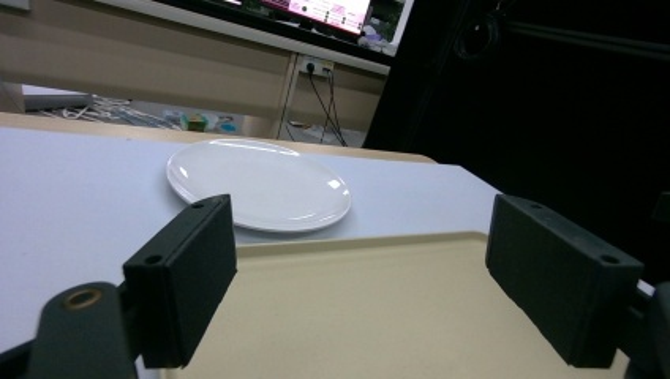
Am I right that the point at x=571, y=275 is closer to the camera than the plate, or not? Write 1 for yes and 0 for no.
1
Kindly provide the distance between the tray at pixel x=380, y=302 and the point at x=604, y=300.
Approx. 0.237 m
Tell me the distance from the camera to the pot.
This photo doesn't show any pot.
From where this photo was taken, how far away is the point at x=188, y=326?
Approx. 0.068 m
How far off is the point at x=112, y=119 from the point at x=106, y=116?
Approx. 0.036 m
